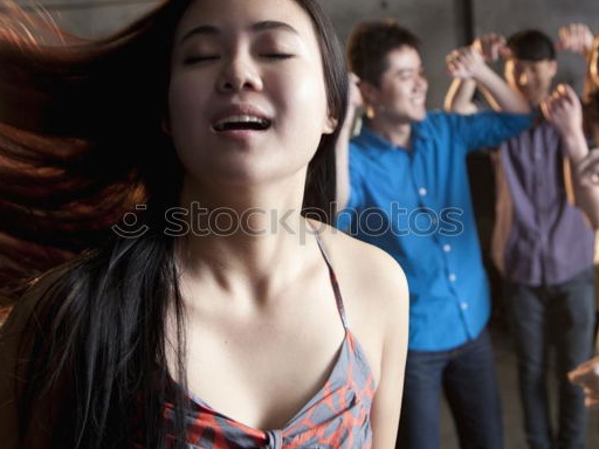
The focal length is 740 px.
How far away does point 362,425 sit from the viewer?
0.90 meters

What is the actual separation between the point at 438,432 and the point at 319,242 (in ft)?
4.30

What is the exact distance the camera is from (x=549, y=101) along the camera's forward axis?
2216 mm

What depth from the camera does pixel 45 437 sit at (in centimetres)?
82

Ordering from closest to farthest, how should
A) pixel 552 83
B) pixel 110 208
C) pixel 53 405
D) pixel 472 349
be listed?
pixel 53 405, pixel 110 208, pixel 472 349, pixel 552 83

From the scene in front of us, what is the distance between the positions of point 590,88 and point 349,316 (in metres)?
1.65

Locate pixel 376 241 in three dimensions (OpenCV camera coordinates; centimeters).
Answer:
(21, 5, 204)

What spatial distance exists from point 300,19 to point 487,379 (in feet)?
5.07

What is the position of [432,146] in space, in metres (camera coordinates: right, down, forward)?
(0.40, -0.23, 2.22)

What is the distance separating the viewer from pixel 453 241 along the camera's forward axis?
7.14ft

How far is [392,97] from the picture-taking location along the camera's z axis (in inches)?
85.6

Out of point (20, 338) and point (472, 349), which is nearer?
point (20, 338)

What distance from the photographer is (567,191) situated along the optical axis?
8.37 ft

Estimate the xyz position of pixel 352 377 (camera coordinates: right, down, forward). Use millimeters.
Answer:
(64, 185, 897)

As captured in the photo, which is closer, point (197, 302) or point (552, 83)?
point (197, 302)

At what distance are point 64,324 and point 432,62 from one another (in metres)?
4.49

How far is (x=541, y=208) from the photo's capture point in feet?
8.70

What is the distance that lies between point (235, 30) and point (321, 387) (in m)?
0.43

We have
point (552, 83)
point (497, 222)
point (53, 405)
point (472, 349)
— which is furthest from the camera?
point (552, 83)

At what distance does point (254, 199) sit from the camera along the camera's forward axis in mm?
849

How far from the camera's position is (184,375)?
0.81 m

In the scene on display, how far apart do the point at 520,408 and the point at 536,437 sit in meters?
0.65

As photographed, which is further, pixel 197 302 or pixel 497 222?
pixel 497 222
